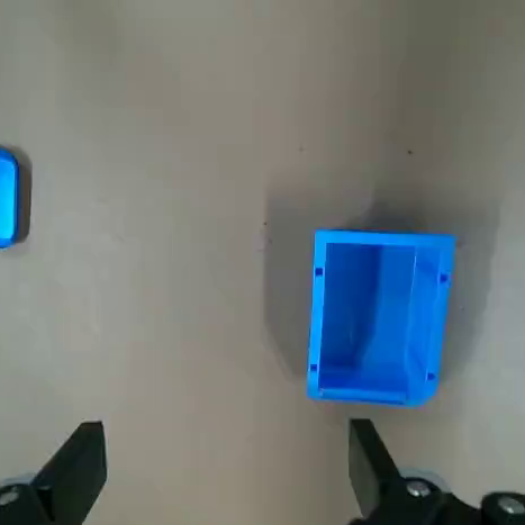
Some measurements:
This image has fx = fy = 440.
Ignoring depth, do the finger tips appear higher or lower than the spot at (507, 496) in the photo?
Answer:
Higher.
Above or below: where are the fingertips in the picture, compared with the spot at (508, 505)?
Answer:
Above.
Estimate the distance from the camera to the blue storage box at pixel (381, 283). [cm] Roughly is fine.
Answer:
44 cm.
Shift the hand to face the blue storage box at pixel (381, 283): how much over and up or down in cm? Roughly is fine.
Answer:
Right by 14 cm, up by 1 cm.
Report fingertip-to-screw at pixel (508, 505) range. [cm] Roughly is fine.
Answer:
9 cm.
